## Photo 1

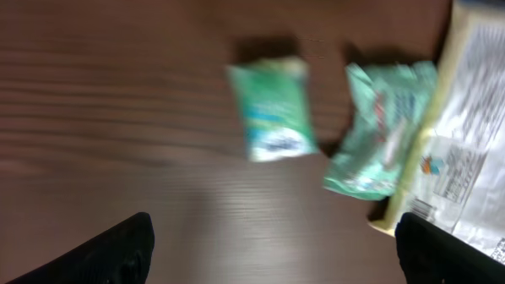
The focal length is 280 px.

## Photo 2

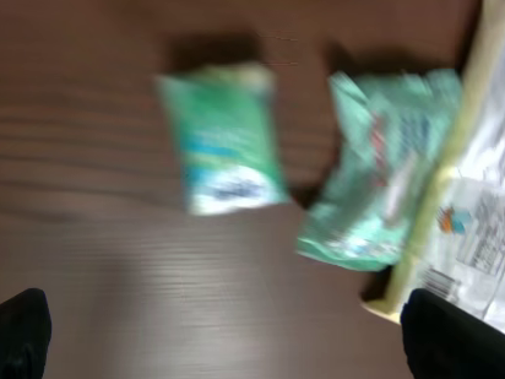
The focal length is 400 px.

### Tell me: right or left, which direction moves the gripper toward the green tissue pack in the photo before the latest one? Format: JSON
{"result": "right"}

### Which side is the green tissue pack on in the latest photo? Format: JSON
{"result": "right"}

